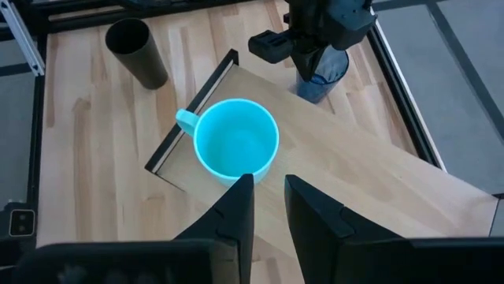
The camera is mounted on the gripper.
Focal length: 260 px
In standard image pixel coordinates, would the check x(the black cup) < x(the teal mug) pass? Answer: yes
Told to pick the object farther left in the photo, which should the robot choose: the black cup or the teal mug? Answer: the black cup
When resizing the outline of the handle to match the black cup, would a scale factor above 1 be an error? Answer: no
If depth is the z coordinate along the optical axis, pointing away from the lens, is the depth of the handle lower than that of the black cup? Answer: yes
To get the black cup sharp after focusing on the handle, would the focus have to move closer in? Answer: no
